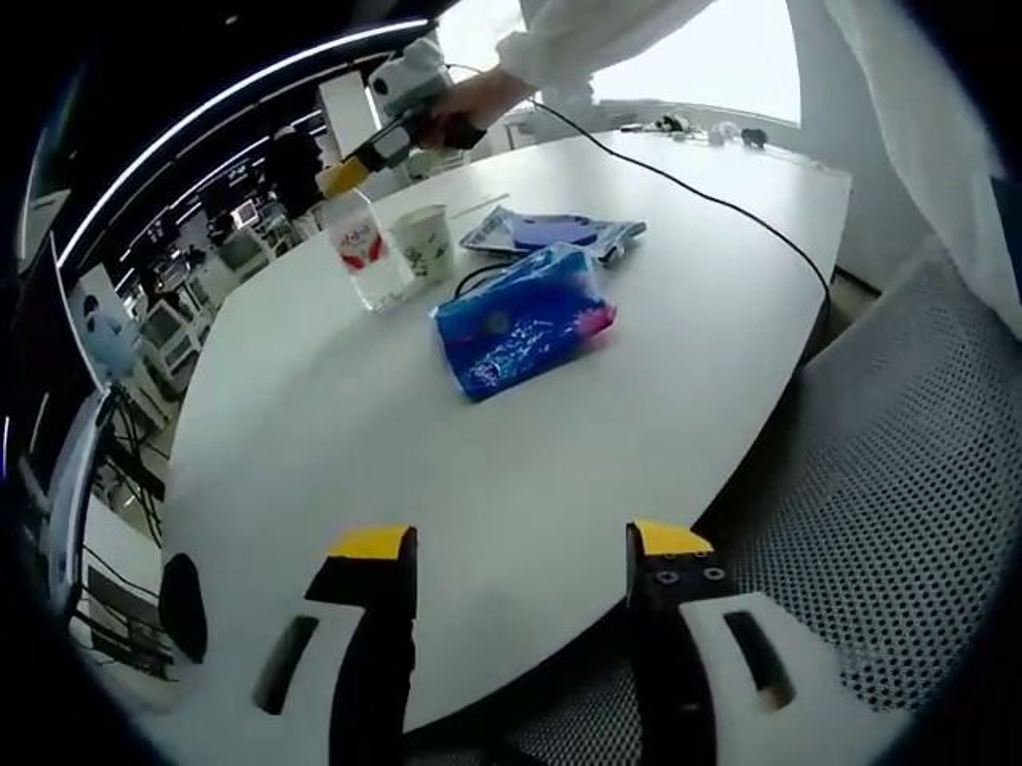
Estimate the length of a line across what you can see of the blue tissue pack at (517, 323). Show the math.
Real span ≈ 12.9 cm
Edge pixels: (450, 361), (595, 280)
Apparent span = sqrt((595 - 450)^2 + (361 - 280)^2) = 166 px
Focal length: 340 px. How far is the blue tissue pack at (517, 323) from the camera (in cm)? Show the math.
Depth = focal length * real span / apparent span = 340 * 12.9 / 166 = 26.4 cm
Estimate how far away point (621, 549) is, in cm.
14.8
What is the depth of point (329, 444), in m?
0.236
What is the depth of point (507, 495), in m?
0.183
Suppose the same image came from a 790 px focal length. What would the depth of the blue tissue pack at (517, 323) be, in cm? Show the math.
Depth = focal length * real span / apparent span = 790 * 12.9 / 166 = 61.4 cm
